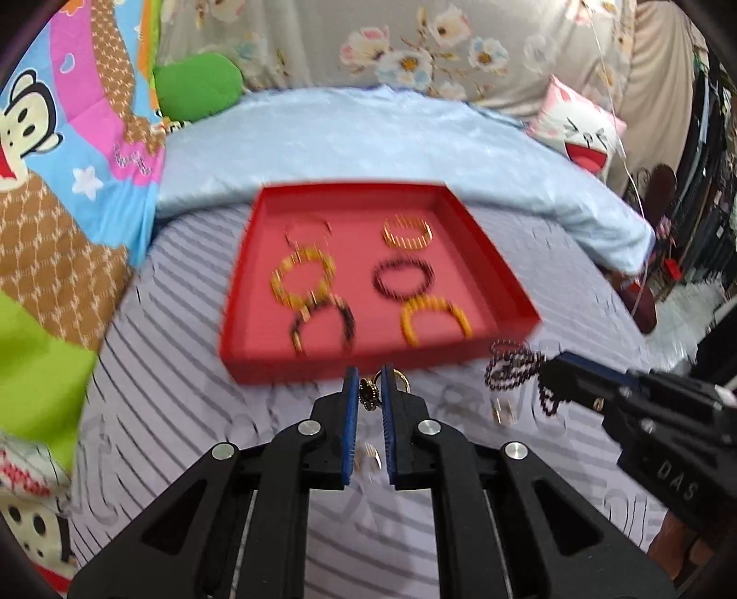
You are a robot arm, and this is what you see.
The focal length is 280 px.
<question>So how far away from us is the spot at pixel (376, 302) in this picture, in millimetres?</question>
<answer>264</answer>
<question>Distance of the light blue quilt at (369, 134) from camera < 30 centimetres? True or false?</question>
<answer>false</answer>
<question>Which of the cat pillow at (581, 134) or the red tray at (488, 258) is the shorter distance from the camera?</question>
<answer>red tray</answer>
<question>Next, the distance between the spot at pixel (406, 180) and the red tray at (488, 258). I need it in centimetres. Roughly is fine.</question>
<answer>16</answer>
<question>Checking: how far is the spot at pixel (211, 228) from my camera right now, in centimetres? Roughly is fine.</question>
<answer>33</answer>
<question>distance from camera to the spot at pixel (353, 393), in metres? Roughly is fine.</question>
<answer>0.10</answer>
